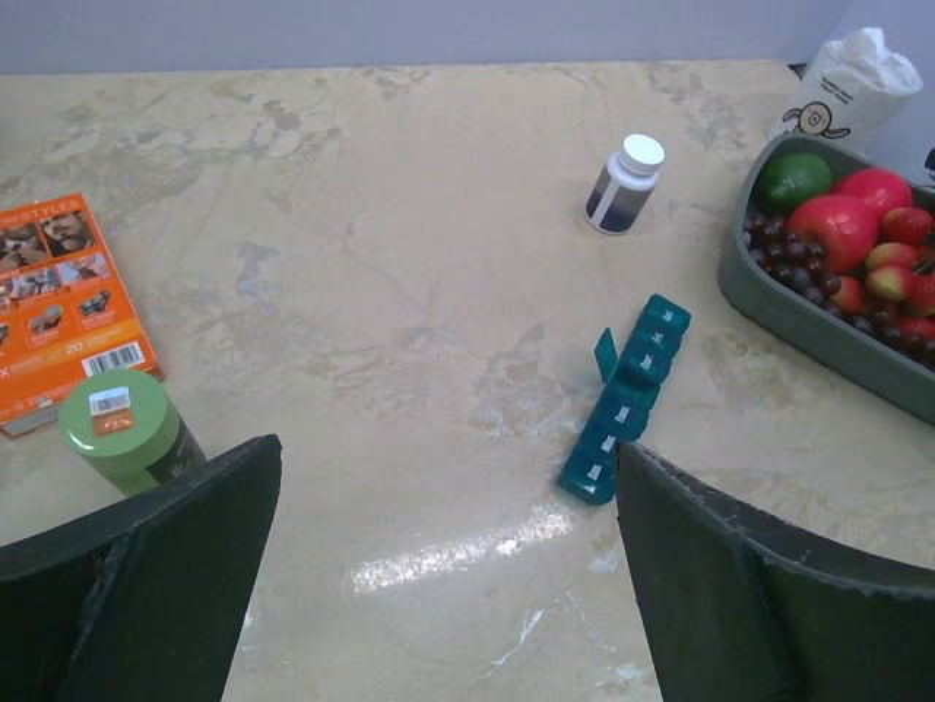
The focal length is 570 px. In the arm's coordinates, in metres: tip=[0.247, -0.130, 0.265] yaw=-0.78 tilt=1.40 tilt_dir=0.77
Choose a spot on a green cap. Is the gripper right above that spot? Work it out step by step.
Green cap: pixel (121, 452)
Spot straight below the gripper: (397, 603)
Gap right in the image ≈ -0.143 m
Gap up in the image ≈ 0.047 m
Image right, in the arm's axes = (cos(yaw), sin(yaw)) = (cos(-0.78), sin(-0.78)) = (0.711, -0.703)
Image up, in the arm's axes = (-sin(yaw), cos(yaw)) = (0.703, 0.711)
Move = gap right × image right + gap up × image up = -0.143 × (0.711, -0.703) + 0.047 × (0.703, 0.711) = (-0.069, 0.134) m
Goal = tip + move = (0.247, -0.130) + (-0.069, 0.134) = (0.178, 0.004) m
Length of the move = √((-0.069)² + 0.134²) = 0.151 m
Lined up (within 0.02 m)? 0.151 ≥ 0.02, so no
